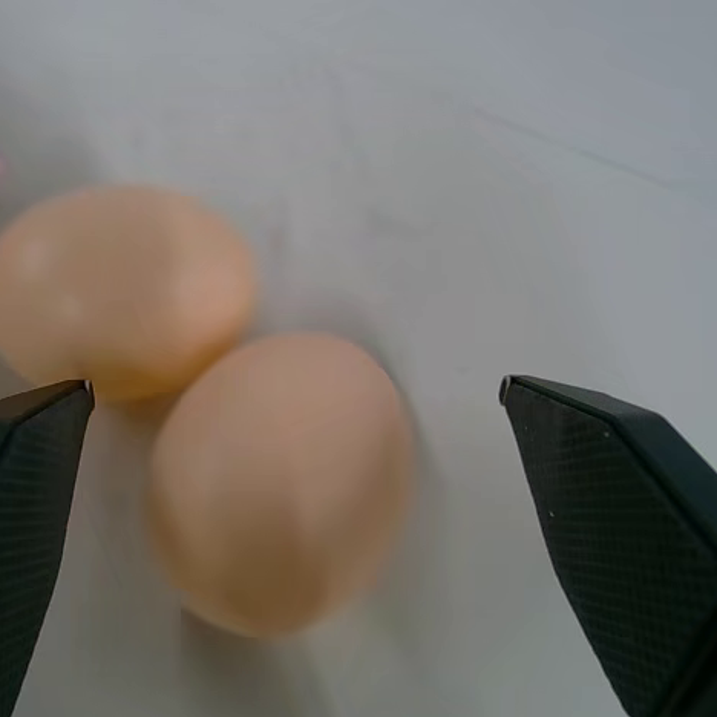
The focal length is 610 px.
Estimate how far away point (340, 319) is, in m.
0.15
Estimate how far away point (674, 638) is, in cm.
6.2
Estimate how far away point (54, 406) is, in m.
0.09
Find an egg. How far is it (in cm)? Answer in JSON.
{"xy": [276, 497], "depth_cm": 9.5}
